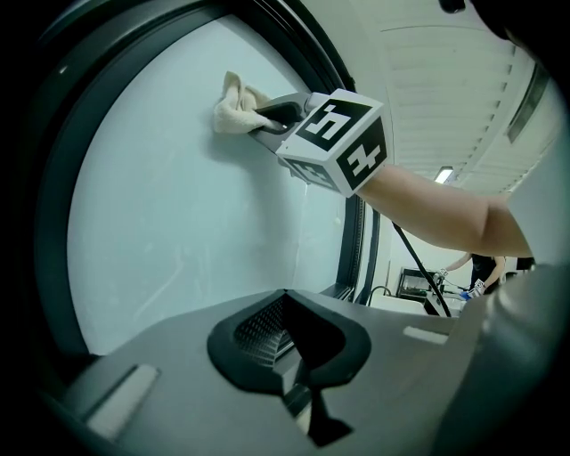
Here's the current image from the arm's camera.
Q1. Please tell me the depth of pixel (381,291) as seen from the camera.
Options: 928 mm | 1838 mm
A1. 1838 mm

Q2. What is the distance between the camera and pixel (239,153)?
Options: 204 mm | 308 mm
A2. 204 mm

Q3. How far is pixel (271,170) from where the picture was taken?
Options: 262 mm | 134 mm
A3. 262 mm

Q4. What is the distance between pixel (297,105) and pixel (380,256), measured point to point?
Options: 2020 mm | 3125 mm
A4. 3125 mm

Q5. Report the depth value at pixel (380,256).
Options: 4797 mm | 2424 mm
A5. 2424 mm

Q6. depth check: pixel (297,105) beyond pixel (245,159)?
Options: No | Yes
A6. No

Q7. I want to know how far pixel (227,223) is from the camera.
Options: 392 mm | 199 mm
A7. 199 mm

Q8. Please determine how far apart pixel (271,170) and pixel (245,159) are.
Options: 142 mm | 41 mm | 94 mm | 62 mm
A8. 62 mm

